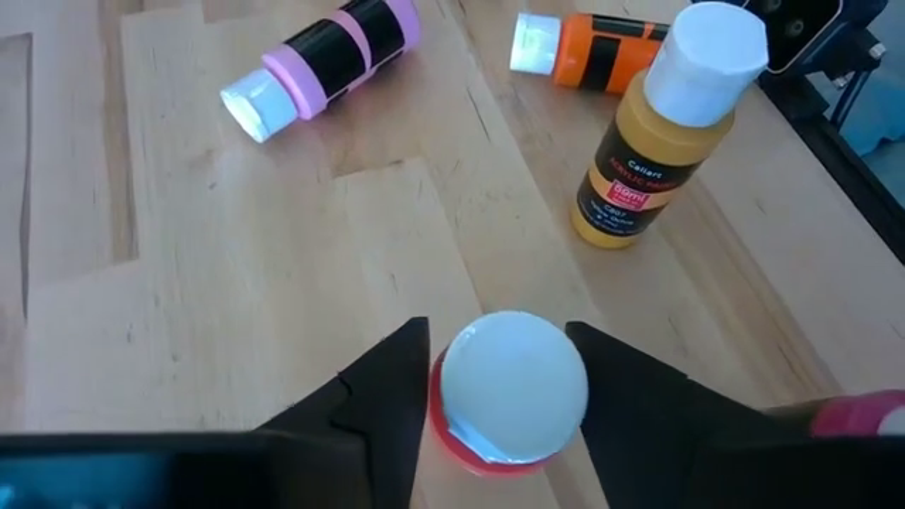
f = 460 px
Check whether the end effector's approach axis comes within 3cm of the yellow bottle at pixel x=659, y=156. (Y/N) N
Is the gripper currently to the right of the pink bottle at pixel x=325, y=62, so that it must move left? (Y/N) Y
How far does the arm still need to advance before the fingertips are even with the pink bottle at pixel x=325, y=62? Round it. 13cm
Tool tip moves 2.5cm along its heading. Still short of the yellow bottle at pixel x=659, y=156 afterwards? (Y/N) Y
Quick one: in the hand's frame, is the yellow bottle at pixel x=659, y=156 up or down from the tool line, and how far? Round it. up: 4cm
